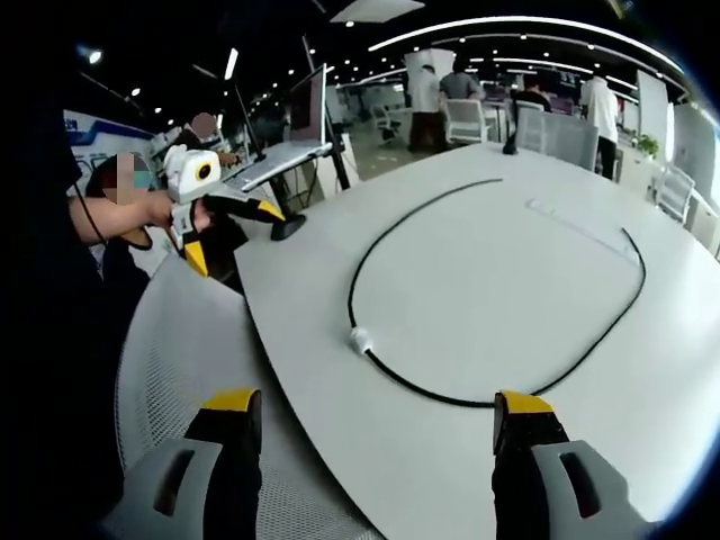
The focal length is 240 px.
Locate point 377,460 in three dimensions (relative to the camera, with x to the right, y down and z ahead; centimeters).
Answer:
(0.7, 16.6, 17.2)

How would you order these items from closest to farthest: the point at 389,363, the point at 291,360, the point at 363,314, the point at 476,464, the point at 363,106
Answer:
1. the point at 476,464
2. the point at 389,363
3. the point at 291,360
4. the point at 363,314
5. the point at 363,106

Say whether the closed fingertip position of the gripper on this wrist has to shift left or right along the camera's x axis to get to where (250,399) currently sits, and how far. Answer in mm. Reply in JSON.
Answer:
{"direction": "left", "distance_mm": 56}

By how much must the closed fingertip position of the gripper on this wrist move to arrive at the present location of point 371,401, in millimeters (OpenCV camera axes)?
(-2, 62, 95)

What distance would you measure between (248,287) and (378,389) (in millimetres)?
318

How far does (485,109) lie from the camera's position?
97.40 inches

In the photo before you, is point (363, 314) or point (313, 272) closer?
point (363, 314)

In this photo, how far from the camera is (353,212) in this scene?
1.781 ft

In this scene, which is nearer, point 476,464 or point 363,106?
point 476,464

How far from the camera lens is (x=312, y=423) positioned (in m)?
0.211

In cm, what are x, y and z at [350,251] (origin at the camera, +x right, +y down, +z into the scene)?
(-3.5, -5.1, 42.5)

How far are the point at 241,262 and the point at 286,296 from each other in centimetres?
21.0

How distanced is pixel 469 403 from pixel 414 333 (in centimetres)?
10.6

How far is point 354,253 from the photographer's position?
0.415 metres

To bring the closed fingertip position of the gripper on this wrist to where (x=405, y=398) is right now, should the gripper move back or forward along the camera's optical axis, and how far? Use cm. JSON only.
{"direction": "forward", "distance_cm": 9.0}

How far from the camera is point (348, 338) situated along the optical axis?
287 mm

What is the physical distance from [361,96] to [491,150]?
448.8cm

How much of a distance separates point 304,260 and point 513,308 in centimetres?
35.8

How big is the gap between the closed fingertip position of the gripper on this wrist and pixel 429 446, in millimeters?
113

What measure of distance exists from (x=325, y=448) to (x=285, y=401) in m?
0.085

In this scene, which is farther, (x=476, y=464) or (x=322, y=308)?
(x=322, y=308)

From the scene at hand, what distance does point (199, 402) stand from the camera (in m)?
0.179

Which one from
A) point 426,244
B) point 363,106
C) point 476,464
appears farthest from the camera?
point 363,106

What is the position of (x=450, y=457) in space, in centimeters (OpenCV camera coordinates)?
(7.2, 15.9, 16.0)

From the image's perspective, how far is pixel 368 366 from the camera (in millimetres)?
252

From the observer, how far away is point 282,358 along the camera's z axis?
0.922ft

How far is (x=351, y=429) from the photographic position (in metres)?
0.201
